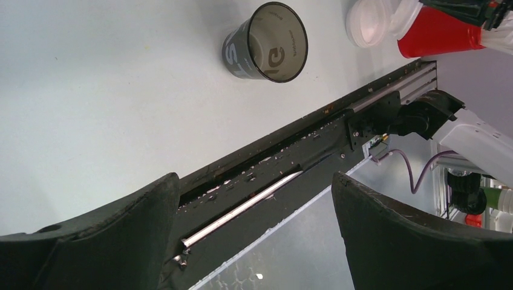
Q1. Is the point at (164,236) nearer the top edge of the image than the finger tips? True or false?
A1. false

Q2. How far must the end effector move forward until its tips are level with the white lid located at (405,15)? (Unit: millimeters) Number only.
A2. 338

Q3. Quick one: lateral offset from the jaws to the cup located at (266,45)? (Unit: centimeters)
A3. 1.4 right

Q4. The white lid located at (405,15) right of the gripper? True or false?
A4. true

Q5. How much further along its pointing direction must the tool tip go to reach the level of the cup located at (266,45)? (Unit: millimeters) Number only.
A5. 260

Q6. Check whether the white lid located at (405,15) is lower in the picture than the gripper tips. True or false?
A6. false

